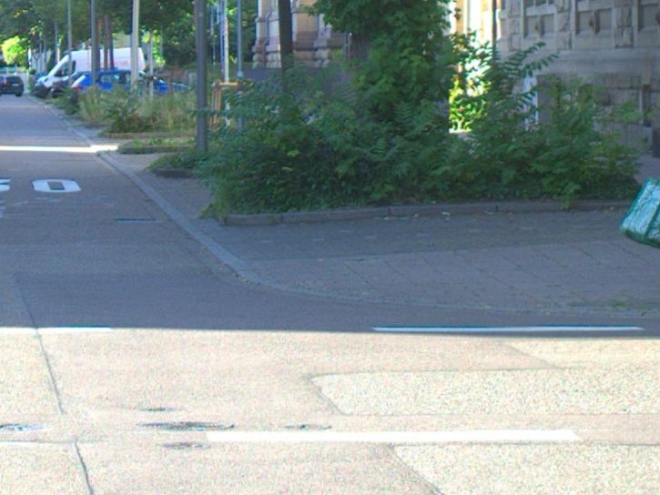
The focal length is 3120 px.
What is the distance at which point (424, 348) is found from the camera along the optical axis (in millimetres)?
16798

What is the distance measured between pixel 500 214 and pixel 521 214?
0.66 feet

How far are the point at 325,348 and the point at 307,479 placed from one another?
4.98 metres

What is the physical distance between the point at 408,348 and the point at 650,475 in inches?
192

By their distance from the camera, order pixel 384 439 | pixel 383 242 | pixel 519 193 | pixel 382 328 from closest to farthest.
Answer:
1. pixel 384 439
2. pixel 382 328
3. pixel 383 242
4. pixel 519 193

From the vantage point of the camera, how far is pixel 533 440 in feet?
41.8

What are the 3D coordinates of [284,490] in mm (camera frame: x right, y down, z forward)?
(-164, 876, 11350)

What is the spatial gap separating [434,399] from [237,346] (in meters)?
2.73

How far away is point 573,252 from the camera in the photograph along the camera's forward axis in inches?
943

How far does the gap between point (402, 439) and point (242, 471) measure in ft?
3.70

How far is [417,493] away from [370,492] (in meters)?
0.17

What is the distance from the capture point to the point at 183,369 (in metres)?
15.5

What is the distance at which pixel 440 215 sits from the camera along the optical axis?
2950 cm

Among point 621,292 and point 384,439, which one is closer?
point 384,439

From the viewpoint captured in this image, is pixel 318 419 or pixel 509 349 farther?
pixel 509 349

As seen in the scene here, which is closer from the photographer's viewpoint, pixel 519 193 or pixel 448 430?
pixel 448 430

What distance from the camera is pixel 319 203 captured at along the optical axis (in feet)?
97.6

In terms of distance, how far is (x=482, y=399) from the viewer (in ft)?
46.6

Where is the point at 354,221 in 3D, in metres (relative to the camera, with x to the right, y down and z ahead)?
(0.23, -0.24, 29.51)

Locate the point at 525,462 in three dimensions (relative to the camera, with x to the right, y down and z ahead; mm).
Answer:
(756, 830, 12208)

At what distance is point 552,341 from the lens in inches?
689

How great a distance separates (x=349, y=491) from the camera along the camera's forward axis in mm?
11257

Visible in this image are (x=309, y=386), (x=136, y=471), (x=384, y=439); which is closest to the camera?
(x=136, y=471)
